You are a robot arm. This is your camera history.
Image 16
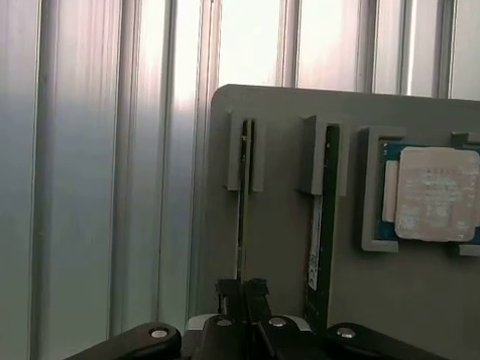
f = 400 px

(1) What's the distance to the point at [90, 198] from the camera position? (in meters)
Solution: around 0.196 m
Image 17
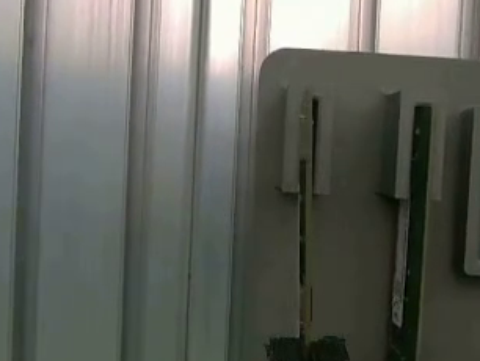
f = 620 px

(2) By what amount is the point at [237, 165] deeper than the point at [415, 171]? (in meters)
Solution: around 0.030 m
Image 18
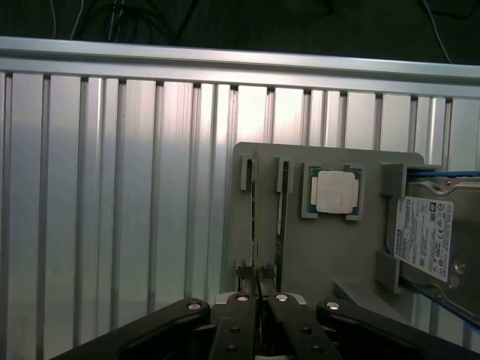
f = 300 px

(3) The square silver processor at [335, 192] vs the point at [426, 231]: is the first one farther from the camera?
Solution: yes
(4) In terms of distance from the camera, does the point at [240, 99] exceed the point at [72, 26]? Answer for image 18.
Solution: no
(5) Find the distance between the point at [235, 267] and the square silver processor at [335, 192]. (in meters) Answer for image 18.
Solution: around 0.130 m
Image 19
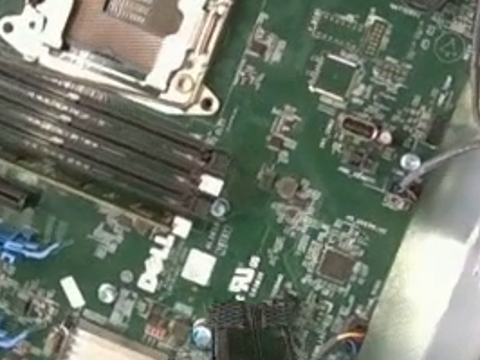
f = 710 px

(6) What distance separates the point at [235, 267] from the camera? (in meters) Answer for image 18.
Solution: around 0.311 m
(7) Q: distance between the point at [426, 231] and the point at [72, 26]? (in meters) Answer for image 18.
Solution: around 1.377 m
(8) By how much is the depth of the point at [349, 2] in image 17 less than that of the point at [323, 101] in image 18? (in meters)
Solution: 0.096 m
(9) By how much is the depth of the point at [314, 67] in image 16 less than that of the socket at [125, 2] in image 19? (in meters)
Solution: 0.096 m
